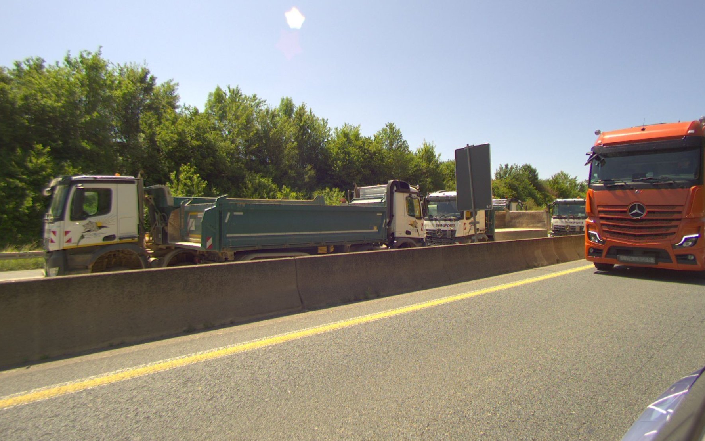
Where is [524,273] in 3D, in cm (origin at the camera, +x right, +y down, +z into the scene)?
(440, 130, 1020)

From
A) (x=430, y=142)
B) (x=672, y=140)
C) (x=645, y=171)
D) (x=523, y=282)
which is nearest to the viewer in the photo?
(x=523, y=282)

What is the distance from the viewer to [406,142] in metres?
46.1

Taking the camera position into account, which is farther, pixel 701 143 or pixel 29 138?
pixel 29 138

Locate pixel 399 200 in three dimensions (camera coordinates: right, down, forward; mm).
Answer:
(1673, -683, 13980)

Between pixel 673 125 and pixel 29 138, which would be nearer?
pixel 673 125

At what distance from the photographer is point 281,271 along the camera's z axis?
247 inches

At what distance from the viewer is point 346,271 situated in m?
7.17

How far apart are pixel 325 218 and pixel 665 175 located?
8.52 meters

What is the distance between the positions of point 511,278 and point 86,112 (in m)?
31.4

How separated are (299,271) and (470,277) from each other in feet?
15.6

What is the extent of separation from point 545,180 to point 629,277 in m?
75.4

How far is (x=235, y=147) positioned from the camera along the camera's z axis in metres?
34.1

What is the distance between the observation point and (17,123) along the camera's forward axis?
919 inches

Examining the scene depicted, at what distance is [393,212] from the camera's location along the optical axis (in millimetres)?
13698

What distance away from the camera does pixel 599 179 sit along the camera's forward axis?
34.2 feet

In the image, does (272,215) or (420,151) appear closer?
(272,215)

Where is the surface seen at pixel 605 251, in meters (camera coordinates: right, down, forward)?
(6.50, 0.77, 10.28)

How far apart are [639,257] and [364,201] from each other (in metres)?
8.08

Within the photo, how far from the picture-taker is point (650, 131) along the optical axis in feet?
31.9

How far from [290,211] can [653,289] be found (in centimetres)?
837

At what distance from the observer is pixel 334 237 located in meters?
11.8

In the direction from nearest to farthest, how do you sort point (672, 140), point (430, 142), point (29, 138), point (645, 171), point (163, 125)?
point (672, 140), point (645, 171), point (29, 138), point (163, 125), point (430, 142)
